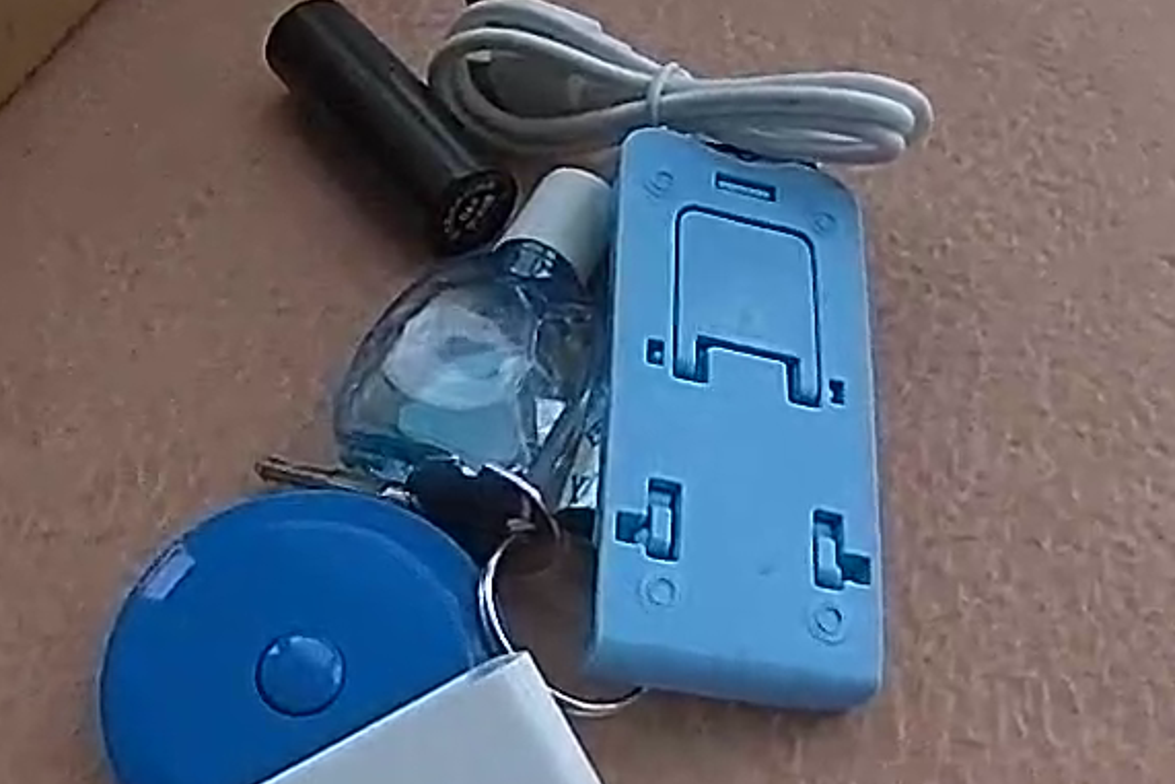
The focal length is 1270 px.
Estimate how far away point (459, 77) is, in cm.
19.2
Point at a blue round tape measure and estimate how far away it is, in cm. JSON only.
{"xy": [291, 618], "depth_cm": 14.8}
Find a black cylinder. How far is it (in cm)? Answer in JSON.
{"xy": [326, 52], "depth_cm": 19.4}
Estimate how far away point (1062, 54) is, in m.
0.202
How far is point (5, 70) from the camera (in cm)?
20.8
